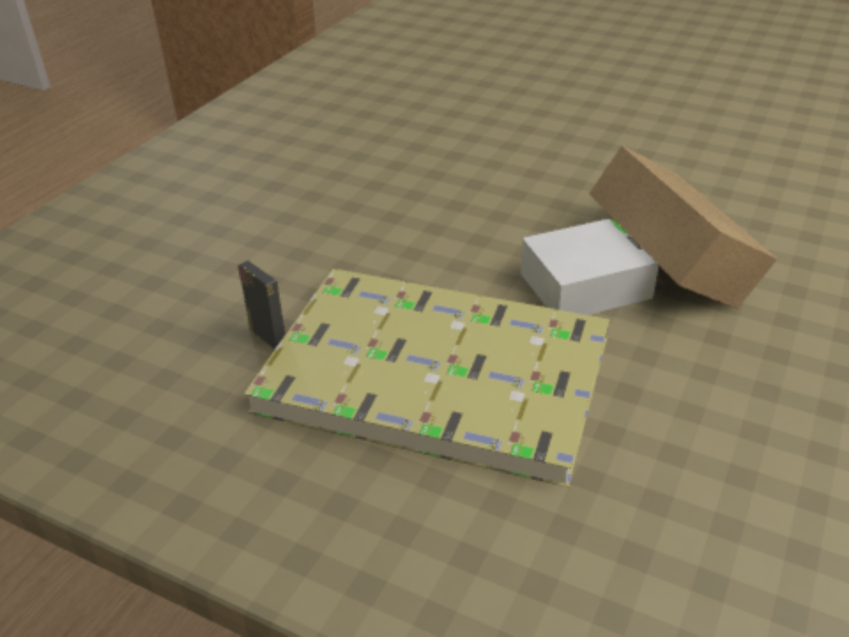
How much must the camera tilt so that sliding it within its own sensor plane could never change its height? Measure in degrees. 51
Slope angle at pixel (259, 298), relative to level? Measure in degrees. 90
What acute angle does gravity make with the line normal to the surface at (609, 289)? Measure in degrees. 90
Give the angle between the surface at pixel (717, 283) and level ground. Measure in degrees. 90
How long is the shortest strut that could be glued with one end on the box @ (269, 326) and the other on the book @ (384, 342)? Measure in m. 0.005
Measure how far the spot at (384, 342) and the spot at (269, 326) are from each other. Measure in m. 0.086
